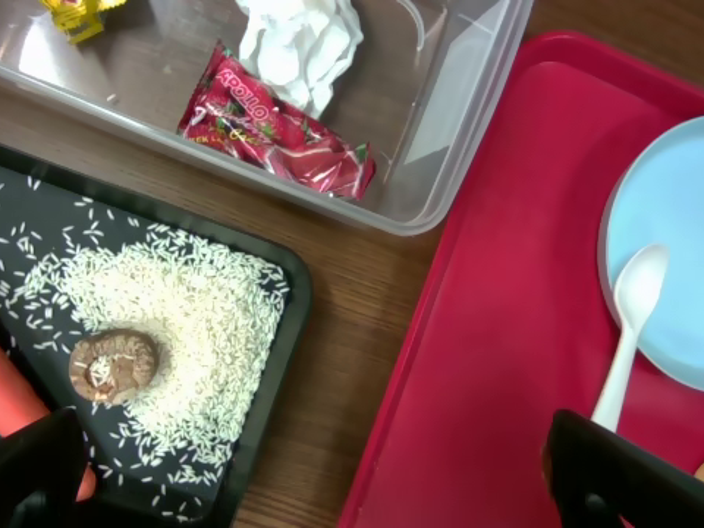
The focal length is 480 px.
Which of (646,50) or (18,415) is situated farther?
(646,50)

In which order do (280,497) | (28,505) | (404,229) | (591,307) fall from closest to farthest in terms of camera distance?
(28,505), (404,229), (280,497), (591,307)

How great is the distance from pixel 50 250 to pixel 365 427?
0.717 ft

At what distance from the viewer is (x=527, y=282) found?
32.4cm

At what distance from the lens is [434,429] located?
1.014ft

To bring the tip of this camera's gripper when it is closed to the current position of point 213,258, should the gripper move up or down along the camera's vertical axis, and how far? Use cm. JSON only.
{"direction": "up", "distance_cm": 3.7}

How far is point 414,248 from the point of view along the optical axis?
31.1 centimetres

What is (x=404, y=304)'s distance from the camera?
308 mm

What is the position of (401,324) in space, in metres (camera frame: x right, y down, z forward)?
(0.031, 0.039, 0.308)

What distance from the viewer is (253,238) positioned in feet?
0.894

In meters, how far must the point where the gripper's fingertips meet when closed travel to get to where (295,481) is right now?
0.224

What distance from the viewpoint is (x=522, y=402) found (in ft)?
1.055

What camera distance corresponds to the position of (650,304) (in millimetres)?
326

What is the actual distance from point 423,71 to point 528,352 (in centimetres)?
19.8

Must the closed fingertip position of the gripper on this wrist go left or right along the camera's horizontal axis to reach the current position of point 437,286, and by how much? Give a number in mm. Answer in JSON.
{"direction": "right", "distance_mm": 62}

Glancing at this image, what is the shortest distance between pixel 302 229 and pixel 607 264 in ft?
0.661

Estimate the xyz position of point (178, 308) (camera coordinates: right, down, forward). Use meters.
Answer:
(-0.104, 0.027, 0.277)

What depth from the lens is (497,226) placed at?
32.1cm

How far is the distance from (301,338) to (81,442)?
0.631ft

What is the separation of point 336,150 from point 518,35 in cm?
10.3

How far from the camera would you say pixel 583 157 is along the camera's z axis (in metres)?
0.335

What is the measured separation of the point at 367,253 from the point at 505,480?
0.574 feet

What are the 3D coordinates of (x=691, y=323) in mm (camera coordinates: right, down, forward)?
(234, 41, 343)

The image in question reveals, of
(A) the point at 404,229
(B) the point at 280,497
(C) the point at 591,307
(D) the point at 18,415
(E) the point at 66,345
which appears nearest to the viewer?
(A) the point at 404,229

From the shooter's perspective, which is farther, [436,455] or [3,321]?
[436,455]

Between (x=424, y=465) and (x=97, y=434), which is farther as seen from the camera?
(x=424, y=465)

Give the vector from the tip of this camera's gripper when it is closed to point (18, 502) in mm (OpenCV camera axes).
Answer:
(-45, 4, -24)
